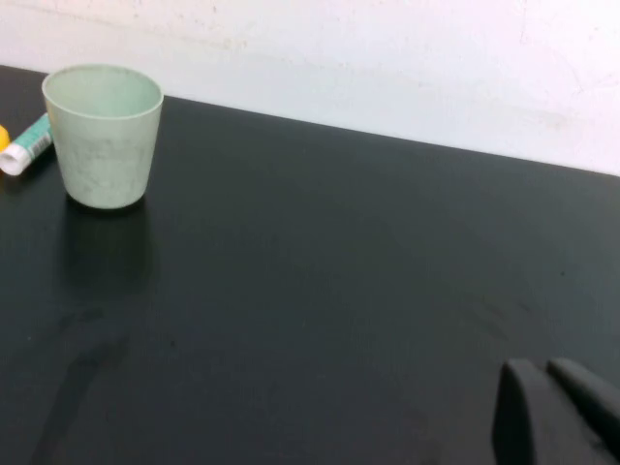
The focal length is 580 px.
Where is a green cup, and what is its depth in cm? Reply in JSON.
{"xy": [103, 132], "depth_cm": 39.9}
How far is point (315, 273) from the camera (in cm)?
45.0
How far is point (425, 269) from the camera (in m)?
0.482
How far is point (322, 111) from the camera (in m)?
0.640
